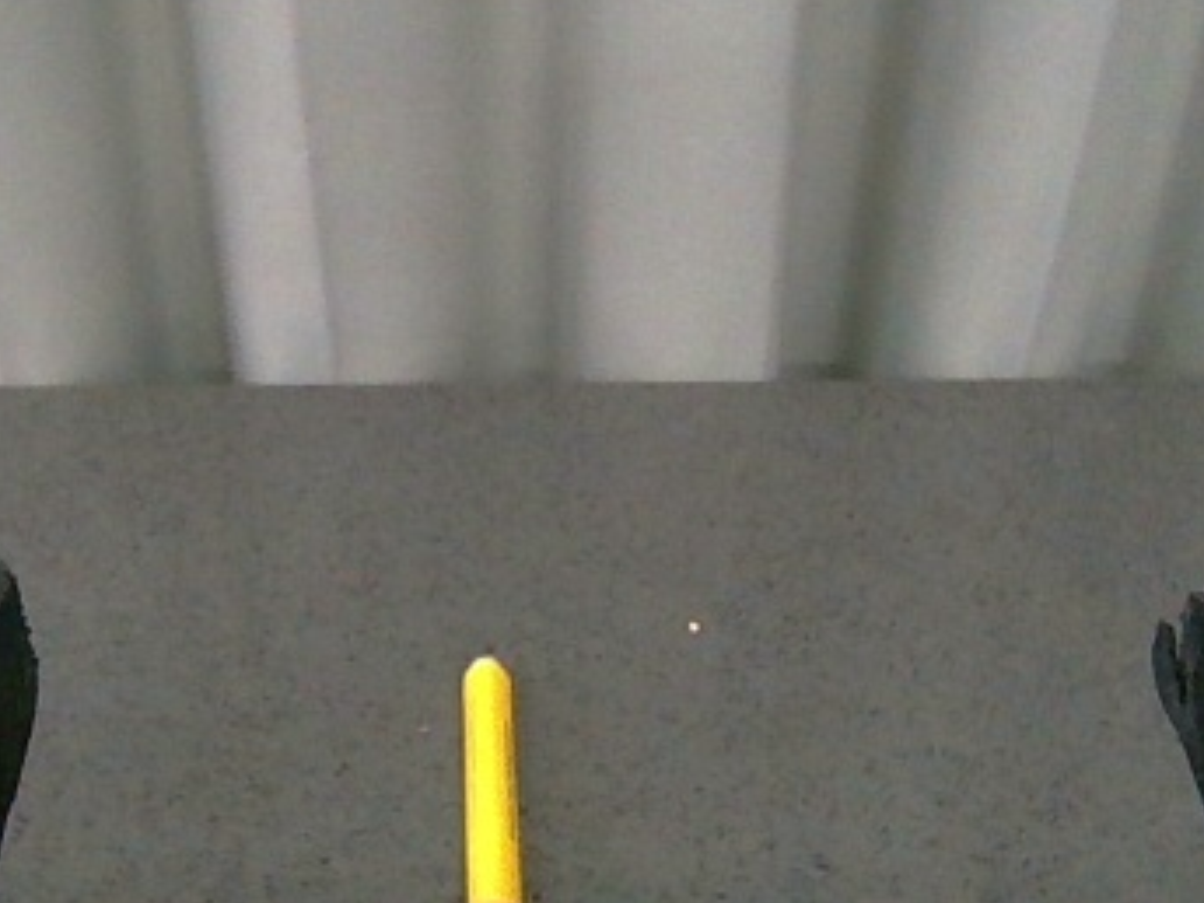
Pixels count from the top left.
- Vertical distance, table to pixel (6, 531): 0.0 cm
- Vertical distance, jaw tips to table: 27.4 cm
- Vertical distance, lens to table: 34.3 cm
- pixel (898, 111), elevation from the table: 11.2 cm
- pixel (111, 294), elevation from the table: 3.1 cm
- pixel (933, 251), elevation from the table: 5.3 cm
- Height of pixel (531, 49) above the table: 14.4 cm
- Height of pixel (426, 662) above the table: 0.0 cm
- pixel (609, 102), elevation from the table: 12.9 cm
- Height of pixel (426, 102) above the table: 12.9 cm
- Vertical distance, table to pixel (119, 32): 15.5 cm
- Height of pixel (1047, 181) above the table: 9.9 cm
